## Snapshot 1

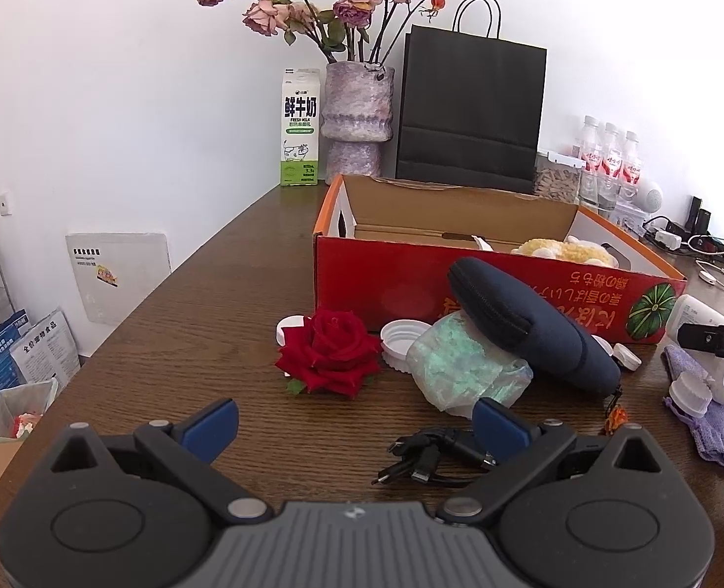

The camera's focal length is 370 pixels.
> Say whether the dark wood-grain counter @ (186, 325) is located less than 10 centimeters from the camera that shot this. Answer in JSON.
{"answer": false}
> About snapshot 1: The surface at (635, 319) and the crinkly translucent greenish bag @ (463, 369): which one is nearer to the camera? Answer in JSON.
{"answer": "crinkly translucent greenish bag @ (463, 369)"}
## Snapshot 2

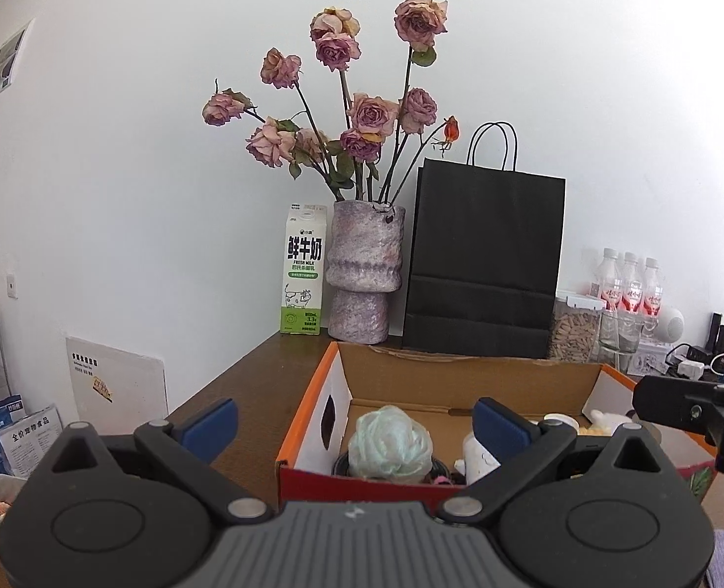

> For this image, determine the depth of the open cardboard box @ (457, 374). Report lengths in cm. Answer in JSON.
{"answer_cm": 38.6}
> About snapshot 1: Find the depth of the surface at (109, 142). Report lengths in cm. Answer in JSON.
{"answer_cm": 74.4}
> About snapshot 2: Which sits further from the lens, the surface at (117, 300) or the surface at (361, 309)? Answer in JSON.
{"answer": "surface at (117, 300)"}
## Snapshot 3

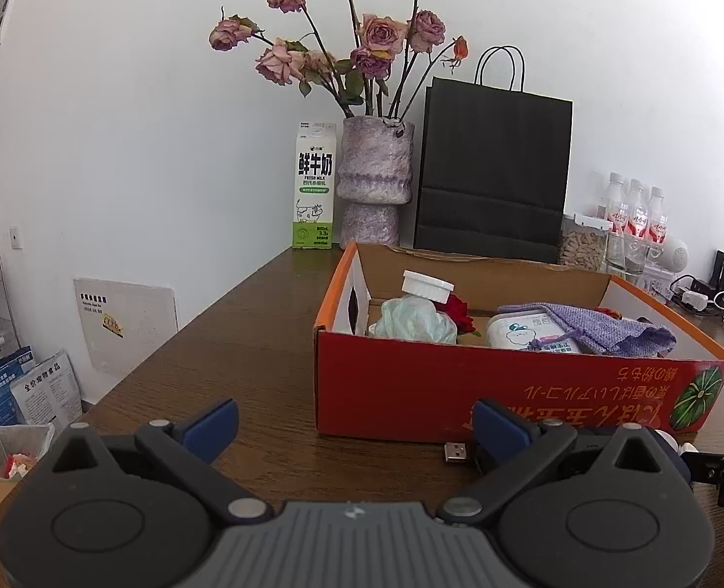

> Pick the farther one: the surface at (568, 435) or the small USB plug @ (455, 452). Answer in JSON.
{"answer": "small USB plug @ (455, 452)"}
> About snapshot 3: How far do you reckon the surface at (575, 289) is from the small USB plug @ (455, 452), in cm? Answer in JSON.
{"answer_cm": 30.2}
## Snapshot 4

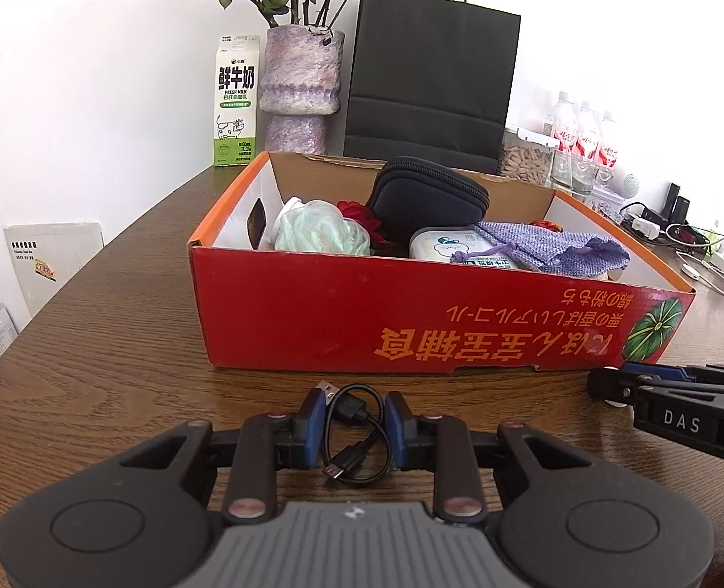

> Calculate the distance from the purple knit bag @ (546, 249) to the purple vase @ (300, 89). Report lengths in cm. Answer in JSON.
{"answer_cm": 46.2}
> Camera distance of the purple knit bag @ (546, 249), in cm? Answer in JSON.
{"answer_cm": 18.6}
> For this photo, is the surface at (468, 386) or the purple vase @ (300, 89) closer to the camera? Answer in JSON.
{"answer": "surface at (468, 386)"}
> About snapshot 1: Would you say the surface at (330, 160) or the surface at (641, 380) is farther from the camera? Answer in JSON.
{"answer": "surface at (330, 160)"}
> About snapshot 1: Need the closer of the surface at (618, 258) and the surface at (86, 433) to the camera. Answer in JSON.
{"answer": "surface at (86, 433)"}
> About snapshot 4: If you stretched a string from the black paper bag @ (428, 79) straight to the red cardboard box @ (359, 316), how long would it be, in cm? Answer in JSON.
{"answer_cm": 49.1}
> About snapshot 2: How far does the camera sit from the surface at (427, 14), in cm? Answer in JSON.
{"answer_cm": 35.8}
